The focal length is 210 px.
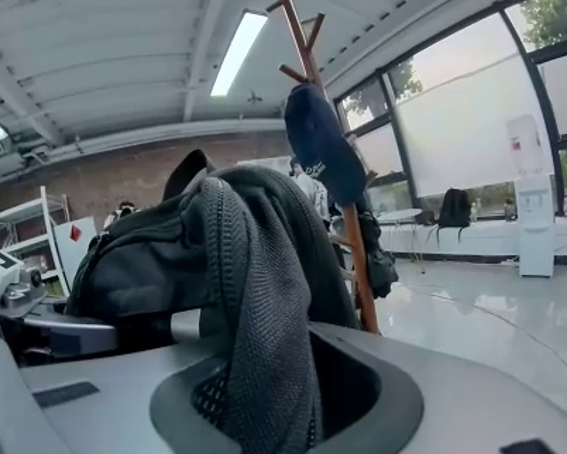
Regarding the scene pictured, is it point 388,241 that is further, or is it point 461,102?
point 388,241

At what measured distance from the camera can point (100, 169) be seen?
2447 mm

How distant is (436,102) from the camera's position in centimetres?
188.4

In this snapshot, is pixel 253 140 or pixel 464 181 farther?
pixel 253 140

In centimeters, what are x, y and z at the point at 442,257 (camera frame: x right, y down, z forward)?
(179.8, 35.6, 205.6)

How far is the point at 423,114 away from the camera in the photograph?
2056 mm

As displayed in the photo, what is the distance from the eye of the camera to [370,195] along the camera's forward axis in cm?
308.6

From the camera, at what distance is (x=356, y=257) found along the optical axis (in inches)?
19.31

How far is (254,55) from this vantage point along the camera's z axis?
80.46 inches

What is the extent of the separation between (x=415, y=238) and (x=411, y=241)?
0.240 ft

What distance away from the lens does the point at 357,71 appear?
2349mm

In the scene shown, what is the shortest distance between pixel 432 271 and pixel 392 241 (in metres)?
0.727

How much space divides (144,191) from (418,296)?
3564 mm

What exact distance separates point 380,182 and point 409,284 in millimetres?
1596

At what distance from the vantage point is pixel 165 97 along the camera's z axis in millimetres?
2362

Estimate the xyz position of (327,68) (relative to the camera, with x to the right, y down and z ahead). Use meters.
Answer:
(0.606, -2.249, 2.548)

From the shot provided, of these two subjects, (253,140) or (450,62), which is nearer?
(450,62)

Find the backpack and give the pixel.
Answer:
(246,288)
